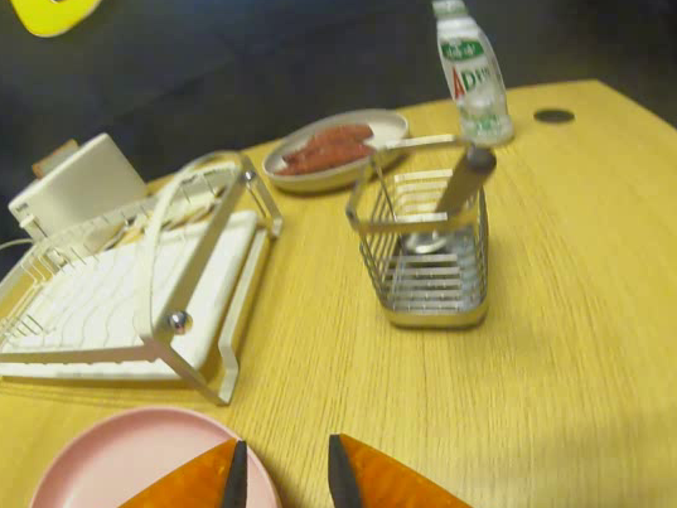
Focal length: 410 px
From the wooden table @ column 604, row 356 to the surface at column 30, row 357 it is 41.4 cm.
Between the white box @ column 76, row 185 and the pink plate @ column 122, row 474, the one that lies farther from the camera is the white box.
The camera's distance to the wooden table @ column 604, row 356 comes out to 19.7 cm.
